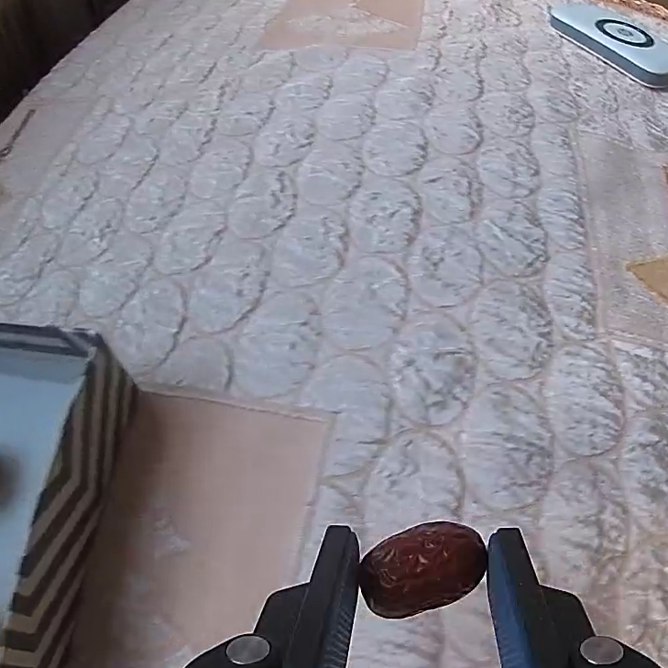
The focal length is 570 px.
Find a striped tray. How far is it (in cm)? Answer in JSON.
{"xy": [61, 475], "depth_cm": 13.8}
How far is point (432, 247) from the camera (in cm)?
22.1
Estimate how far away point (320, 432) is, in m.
0.18
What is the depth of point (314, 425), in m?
0.18
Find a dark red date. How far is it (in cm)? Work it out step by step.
Position in the image: (423, 571)
Edge pixels: (409, 527), (436, 608)
Apparent size = √((436 - 409)² + (608 - 527)²) = 85 px
True size ≈ 1.9 cm
Depth = focal length × true size / apparent size = 570 × 1.9 / 85 = 12.7 cm
